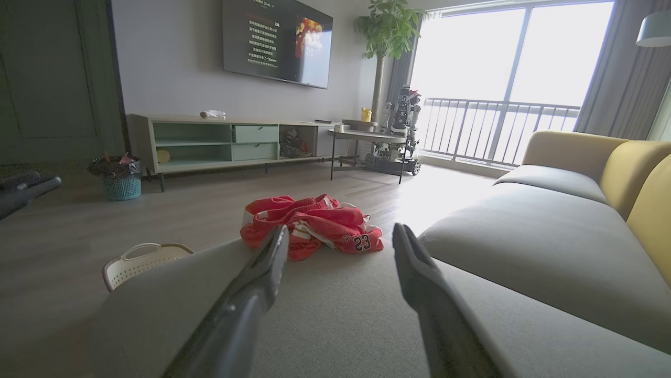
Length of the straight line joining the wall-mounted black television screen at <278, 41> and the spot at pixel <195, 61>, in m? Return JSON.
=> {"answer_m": 0.8}
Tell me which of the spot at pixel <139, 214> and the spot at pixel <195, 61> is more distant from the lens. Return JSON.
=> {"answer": "spot at pixel <195, 61>"}
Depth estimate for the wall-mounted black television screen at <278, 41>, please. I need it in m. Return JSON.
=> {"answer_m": 2.4}
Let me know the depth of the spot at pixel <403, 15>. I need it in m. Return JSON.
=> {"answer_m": 3.1}
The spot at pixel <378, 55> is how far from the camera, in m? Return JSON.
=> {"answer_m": 3.3}
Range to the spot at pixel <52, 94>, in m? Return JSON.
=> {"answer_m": 1.8}
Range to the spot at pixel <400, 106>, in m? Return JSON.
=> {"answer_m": 2.8}
